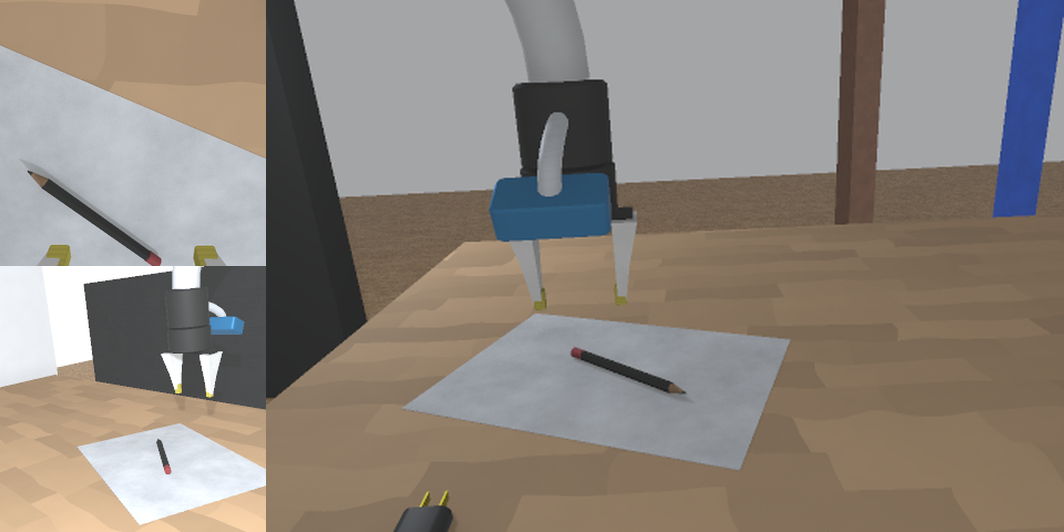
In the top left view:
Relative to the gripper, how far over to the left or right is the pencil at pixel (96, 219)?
left 1.2 inches
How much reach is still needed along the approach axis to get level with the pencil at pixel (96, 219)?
3.4 inches
